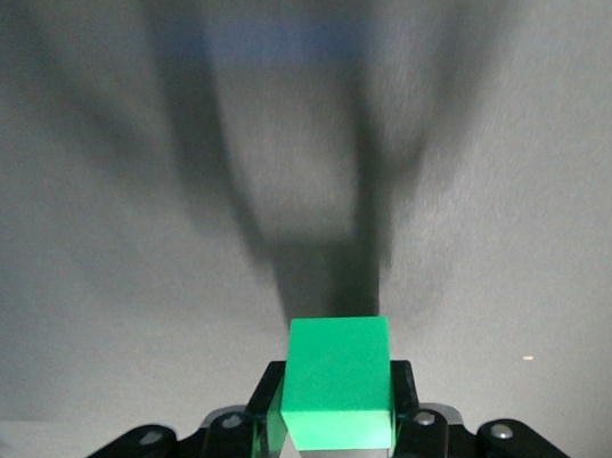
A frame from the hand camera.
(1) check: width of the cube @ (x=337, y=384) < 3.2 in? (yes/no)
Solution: Yes.
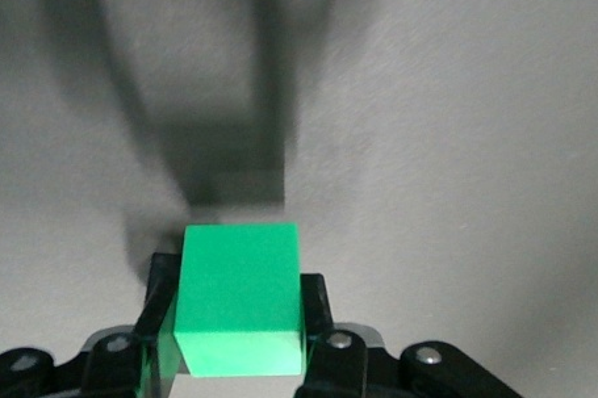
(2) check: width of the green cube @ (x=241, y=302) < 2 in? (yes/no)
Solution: Yes.
